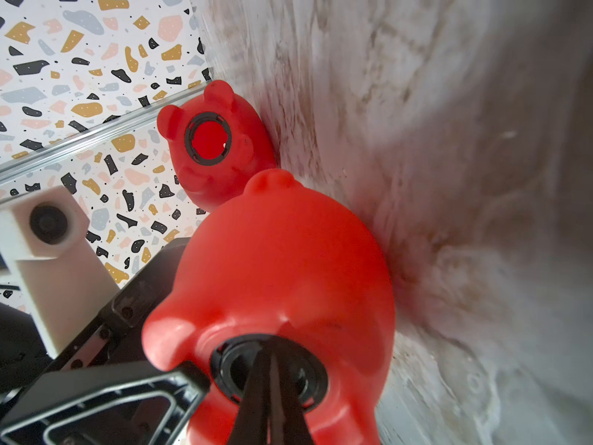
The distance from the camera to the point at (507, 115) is 5.3 centimeters.
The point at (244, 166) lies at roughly 21.6 centimeters from the camera.
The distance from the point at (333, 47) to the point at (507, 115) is 6.5 centimeters.
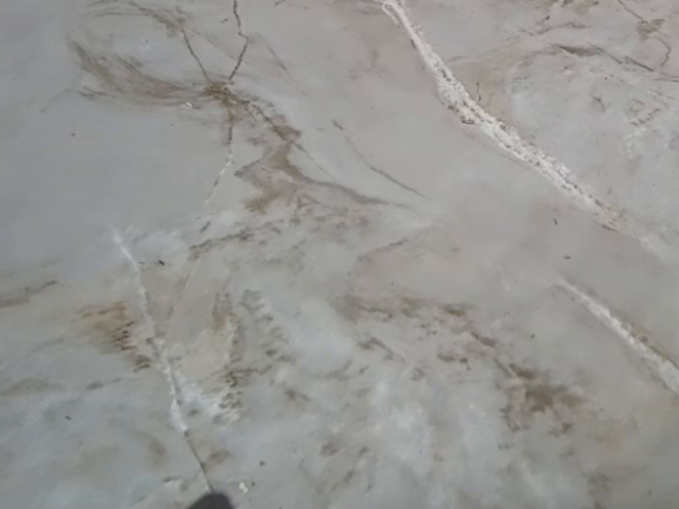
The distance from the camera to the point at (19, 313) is 27.1 centimeters.
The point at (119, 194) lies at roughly 30.2 centimeters from the camera.
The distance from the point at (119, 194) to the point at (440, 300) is 13.3 centimeters.
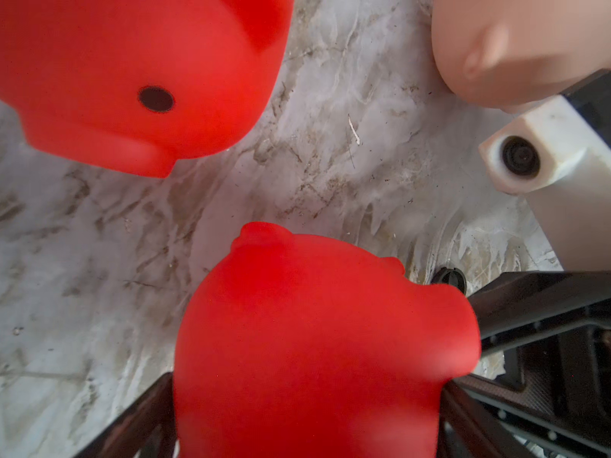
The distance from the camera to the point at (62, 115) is 6.5 centimeters.
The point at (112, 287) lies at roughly 12.9 centimeters from the camera.
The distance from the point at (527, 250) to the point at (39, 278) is 37.3 centimeters.
